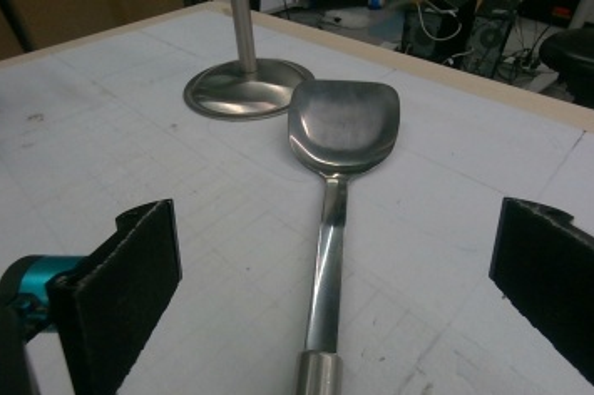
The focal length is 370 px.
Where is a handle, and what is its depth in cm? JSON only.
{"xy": [318, 374], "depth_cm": 16.4}
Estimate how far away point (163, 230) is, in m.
0.088
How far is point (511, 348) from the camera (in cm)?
18.5
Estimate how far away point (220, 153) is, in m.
0.320
